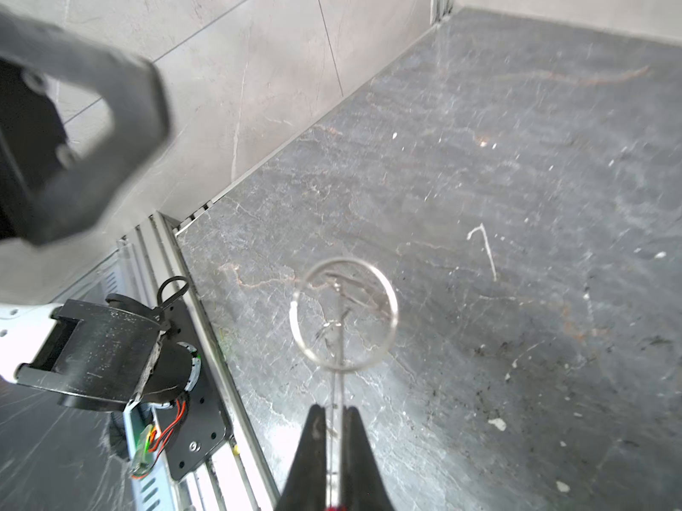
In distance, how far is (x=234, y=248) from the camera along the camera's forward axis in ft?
1.433

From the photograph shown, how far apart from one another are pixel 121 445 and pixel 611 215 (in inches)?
23.44

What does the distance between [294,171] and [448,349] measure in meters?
0.350

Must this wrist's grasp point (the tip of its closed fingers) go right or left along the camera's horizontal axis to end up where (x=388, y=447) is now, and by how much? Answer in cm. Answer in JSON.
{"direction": "right", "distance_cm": 4.6}

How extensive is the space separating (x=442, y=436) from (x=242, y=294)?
28.2cm

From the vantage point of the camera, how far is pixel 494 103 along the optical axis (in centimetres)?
43.2

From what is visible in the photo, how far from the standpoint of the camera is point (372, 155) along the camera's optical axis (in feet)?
1.484

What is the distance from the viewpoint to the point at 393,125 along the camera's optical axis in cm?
47.2

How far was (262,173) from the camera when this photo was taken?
0.506 metres

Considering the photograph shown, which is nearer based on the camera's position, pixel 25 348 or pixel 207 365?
pixel 25 348

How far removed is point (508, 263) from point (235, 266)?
35.2 centimetres

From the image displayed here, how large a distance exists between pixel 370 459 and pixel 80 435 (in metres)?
0.461

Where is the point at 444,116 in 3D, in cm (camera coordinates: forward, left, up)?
(44.9, -16.0, 20.2)

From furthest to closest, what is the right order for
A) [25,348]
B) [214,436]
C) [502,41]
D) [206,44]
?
[502,41], [206,44], [214,436], [25,348]

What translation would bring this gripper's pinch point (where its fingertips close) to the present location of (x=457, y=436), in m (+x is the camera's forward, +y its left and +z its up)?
(0.157, -0.104, -0.097)

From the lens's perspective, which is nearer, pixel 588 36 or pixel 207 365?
pixel 207 365

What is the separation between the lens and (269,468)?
0.280 meters

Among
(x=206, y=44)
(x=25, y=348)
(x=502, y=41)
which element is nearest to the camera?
(x=25, y=348)

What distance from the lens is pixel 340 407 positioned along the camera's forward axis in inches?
11.20

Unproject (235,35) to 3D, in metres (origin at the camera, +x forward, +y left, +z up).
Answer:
(0.457, 0.170, 0.332)

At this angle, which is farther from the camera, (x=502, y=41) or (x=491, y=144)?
(x=502, y=41)

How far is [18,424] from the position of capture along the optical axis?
15.04 inches

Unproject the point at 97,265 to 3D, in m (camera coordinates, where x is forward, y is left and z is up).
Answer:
(0.508, 0.438, -0.017)

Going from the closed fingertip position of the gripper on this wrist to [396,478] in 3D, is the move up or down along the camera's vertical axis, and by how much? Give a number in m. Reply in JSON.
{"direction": "down", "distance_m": 0.130}

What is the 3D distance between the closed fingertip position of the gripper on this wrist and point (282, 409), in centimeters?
24.0

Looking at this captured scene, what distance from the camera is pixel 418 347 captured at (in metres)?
0.295

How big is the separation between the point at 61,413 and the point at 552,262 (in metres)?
0.623
